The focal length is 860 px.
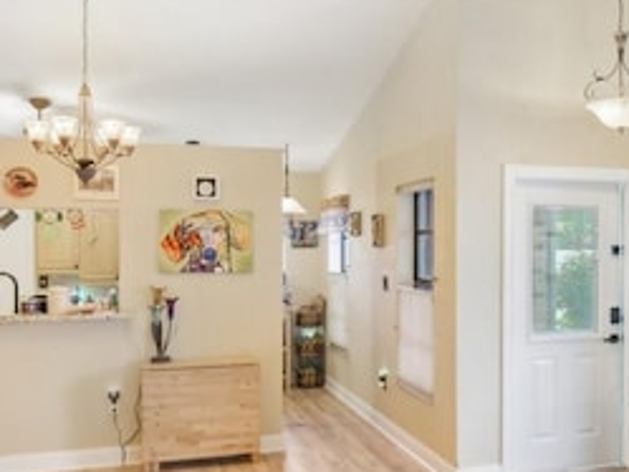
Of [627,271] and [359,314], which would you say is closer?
[627,271]

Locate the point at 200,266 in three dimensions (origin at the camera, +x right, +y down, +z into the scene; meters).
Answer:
(-0.76, 0.20, 6.25)

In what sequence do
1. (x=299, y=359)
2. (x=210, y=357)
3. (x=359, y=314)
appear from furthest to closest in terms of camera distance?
1. (x=299, y=359)
2. (x=359, y=314)
3. (x=210, y=357)

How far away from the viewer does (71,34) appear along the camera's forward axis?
6.09 m

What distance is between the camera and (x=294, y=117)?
7673 mm

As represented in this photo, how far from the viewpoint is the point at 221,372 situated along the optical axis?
595 centimetres

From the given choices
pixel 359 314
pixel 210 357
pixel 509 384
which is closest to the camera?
pixel 509 384

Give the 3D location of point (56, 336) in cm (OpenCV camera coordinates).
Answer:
(-166, 66, 609)

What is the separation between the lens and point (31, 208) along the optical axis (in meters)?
6.12

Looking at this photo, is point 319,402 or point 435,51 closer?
point 435,51

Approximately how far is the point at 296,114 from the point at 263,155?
138cm

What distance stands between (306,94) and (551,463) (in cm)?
353

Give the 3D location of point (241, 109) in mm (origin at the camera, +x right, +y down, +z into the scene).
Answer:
(-595, -1091, 7507)

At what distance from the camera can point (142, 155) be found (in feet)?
20.3

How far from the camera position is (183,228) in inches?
245

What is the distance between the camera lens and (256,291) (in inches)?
249

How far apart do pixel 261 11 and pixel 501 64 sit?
64.9 inches

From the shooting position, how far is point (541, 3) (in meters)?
5.21

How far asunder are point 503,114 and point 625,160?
92 cm

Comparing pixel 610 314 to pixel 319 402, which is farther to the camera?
pixel 319 402

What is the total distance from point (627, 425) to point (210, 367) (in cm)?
279

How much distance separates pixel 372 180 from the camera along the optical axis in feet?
23.3

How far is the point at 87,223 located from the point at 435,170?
243cm
